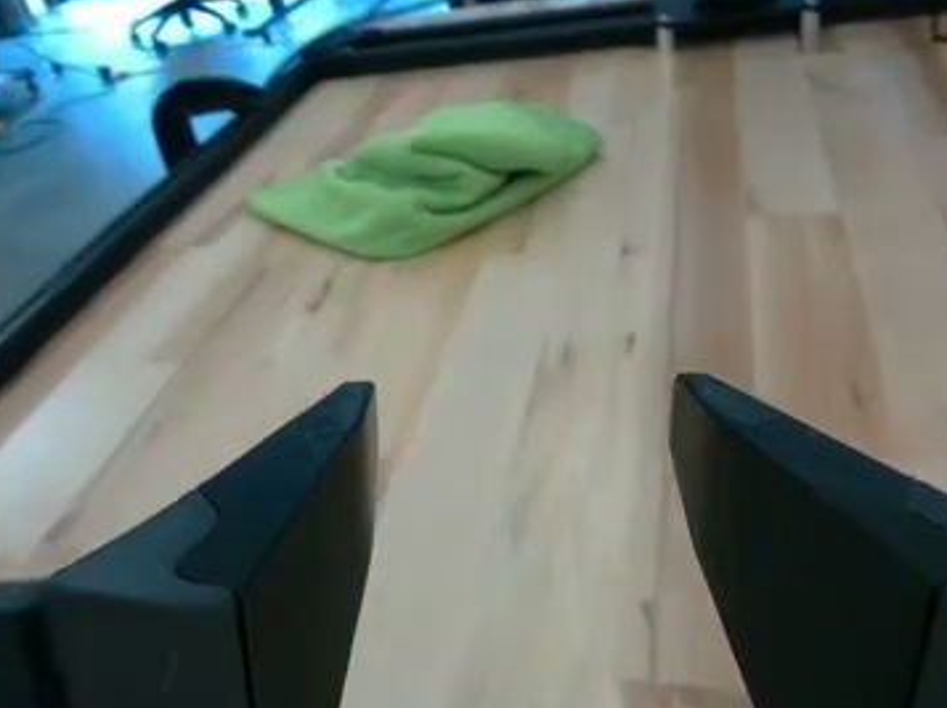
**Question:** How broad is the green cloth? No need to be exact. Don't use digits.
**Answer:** six centimetres

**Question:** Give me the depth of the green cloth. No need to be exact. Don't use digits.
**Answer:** forty-seven centimetres

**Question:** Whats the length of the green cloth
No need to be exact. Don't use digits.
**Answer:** seventeen centimetres

